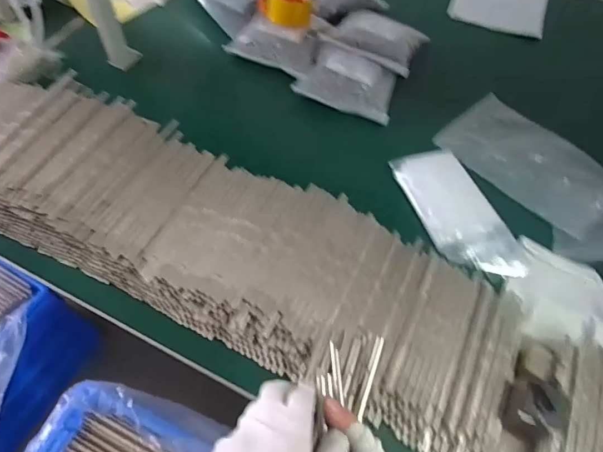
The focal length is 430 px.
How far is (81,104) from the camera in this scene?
0.654 m

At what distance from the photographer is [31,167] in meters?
0.593

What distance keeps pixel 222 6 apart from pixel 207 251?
62.0cm

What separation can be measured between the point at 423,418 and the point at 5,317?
0.846 meters

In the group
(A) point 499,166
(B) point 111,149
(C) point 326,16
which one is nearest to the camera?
(B) point 111,149

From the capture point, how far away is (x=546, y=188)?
2.592 ft

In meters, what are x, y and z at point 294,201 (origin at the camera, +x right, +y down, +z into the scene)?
(-0.011, -0.037, 0.654)

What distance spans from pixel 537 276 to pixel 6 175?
0.792 metres

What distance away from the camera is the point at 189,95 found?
33.51 inches

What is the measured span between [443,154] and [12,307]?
957mm

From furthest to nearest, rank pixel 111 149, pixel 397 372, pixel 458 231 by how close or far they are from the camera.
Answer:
1. pixel 458 231
2. pixel 111 149
3. pixel 397 372

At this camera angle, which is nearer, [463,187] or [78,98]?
[78,98]

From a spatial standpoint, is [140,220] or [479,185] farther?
[479,185]

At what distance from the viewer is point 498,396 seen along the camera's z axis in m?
0.570

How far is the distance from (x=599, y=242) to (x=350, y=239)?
41.1cm

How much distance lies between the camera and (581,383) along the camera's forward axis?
0.583 m

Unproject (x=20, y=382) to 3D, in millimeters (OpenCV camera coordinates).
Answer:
(-677, 378, 1013)

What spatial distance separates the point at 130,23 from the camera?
3.009 feet

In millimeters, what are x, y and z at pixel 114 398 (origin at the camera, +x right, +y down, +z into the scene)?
(-253, 233, 577)

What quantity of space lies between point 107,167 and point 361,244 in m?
0.387

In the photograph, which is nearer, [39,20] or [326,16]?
[39,20]

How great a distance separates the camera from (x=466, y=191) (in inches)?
29.23

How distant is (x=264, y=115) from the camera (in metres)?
0.810
